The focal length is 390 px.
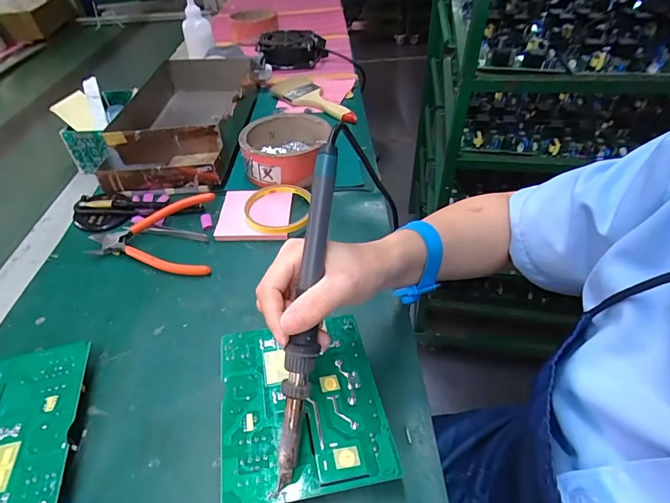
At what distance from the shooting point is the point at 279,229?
1.444ft

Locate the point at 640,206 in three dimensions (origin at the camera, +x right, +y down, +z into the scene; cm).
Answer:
(18.4, -2.7, 24.6)

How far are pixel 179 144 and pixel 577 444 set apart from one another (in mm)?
512

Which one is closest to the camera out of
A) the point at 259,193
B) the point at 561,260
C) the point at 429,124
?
the point at 561,260

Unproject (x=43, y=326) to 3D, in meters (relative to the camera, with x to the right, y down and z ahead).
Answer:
(-0.281, 0.073, 0.363)

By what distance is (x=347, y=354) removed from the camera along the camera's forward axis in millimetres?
313

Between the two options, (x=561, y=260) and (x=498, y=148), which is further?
(x=498, y=148)

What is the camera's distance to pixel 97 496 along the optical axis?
0.263 m

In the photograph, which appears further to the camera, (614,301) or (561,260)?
(561,260)

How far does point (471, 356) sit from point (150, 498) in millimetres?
998

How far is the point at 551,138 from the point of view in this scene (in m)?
0.739

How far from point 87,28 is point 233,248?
46.88 inches

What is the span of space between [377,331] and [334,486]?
0.138 meters

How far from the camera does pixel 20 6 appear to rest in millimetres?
1005

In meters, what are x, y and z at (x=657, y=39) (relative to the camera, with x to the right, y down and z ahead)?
(0.538, -0.355, 0.683)

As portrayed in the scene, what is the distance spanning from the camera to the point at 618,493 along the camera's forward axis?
0.660 feet

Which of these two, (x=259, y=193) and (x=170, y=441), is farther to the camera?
(x=259, y=193)

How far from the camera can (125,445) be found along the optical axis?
0.939 ft

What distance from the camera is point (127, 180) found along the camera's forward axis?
1.615ft

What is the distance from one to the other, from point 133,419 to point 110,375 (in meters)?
0.050

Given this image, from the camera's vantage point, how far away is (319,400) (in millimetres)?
286

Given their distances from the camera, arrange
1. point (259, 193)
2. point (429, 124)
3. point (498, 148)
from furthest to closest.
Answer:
1. point (429, 124)
2. point (498, 148)
3. point (259, 193)

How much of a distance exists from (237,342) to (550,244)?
0.266m
